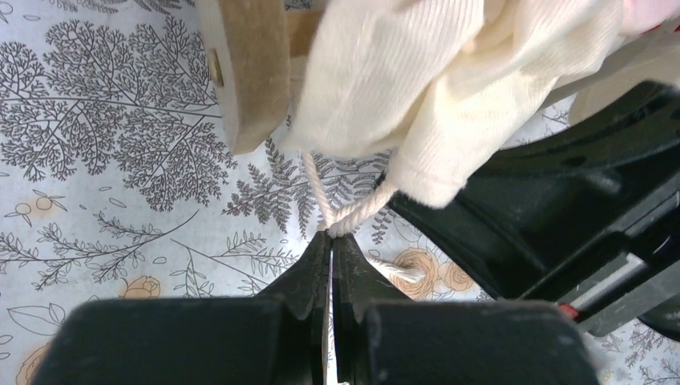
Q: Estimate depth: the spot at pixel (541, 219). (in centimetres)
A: I'd estimate 14.3 centimetres.
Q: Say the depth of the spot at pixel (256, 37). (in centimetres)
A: Somewhere near 6.8 centimetres.
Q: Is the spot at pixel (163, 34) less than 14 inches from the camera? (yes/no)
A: yes
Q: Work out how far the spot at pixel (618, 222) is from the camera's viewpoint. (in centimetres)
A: That's 12.1 centimetres.
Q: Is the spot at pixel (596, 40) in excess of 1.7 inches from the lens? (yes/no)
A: yes
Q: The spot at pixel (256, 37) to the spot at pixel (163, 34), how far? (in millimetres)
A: It comes to 159 millimetres.
